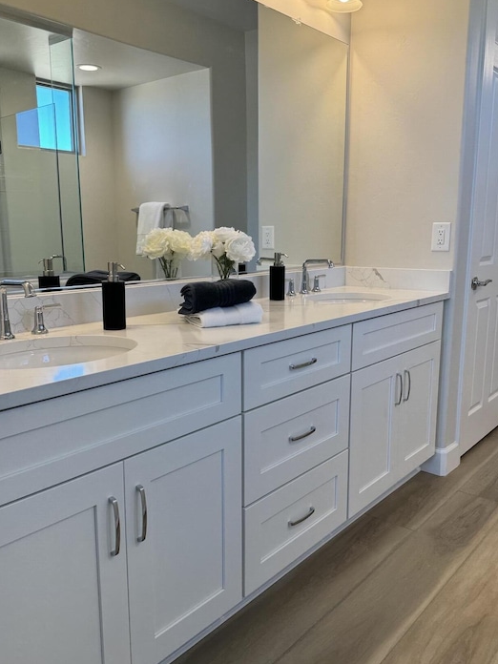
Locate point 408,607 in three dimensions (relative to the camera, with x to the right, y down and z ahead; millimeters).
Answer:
(484, 833, 1751)

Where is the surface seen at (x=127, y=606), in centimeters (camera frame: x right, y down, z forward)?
(-26, 59, 124)

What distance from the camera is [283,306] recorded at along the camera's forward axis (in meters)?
2.11

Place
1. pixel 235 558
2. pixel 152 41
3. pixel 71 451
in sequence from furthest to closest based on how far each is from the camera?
pixel 152 41 → pixel 235 558 → pixel 71 451

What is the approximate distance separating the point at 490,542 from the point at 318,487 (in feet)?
2.49

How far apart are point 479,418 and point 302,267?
1.26 metres

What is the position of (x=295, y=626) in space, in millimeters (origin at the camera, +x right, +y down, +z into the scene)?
(133, 846, 1658)

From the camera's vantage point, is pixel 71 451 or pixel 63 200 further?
pixel 63 200

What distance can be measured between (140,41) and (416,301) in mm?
1348

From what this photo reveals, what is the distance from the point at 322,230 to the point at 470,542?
56.8 inches

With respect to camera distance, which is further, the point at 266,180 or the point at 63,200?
the point at 266,180

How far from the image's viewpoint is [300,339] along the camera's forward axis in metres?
1.67

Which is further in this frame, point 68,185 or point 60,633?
point 68,185

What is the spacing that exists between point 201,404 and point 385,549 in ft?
3.56

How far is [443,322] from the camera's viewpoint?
2.54 metres

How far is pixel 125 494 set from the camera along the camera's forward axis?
1204mm

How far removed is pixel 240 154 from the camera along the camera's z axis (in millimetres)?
2204

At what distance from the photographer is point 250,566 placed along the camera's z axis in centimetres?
160

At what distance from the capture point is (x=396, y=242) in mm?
2651

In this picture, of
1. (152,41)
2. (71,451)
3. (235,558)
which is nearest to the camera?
(71,451)

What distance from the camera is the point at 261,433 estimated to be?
1569 millimetres

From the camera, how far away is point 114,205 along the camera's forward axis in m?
1.75

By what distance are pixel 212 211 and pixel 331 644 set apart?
4.66ft
